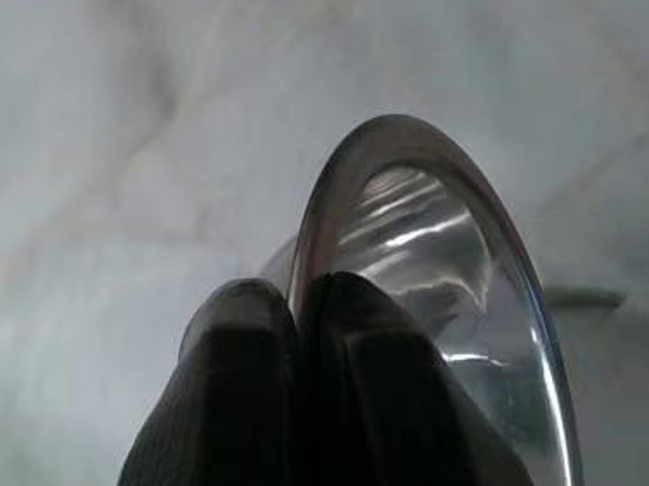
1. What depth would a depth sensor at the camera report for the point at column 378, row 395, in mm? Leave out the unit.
68
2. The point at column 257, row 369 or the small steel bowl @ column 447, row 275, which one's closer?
point at column 257, row 369
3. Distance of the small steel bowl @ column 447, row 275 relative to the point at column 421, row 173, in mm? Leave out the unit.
39
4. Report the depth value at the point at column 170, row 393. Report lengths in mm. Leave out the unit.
69
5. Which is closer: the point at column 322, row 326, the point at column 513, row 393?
point at column 322, row 326
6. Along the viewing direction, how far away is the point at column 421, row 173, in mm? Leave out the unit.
153
